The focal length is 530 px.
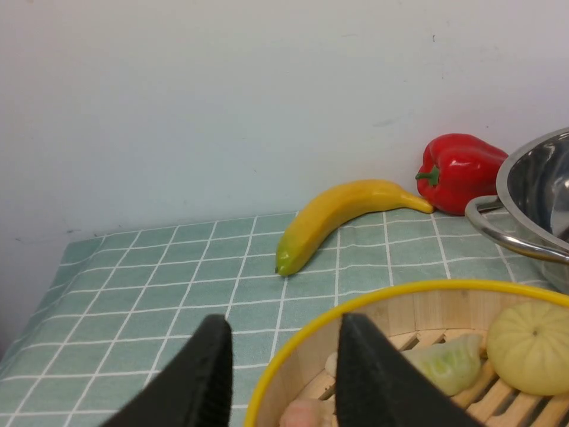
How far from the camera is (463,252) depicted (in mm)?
477

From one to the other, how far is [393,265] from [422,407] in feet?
1.33

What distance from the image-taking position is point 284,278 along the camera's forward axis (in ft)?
1.60

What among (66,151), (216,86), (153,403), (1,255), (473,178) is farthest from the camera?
(1,255)

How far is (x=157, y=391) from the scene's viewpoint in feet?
0.27

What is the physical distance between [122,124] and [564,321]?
46.2 cm

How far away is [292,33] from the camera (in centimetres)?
52.1

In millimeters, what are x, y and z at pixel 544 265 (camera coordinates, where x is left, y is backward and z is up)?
(-179, -374, -36)

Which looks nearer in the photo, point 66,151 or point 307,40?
point 307,40

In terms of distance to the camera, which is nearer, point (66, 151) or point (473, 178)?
point (473, 178)

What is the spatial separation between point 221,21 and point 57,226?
1.077 ft

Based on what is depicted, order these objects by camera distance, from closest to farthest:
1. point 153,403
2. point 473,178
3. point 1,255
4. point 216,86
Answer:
point 153,403
point 473,178
point 216,86
point 1,255

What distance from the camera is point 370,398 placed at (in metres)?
0.09

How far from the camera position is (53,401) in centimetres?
40.2

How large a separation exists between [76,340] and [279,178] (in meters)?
0.27

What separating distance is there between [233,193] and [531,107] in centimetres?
32.3

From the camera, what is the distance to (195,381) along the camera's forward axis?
85 mm

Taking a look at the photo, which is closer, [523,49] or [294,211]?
[523,49]

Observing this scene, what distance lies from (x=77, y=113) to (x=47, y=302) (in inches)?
8.03

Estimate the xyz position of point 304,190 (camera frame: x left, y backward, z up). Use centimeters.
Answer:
(-2.3, -60.4, 2.6)

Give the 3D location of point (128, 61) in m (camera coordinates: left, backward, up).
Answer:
(0.160, -0.548, 0.155)

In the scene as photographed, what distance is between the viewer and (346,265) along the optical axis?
488mm

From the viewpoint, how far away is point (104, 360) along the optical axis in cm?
43.4
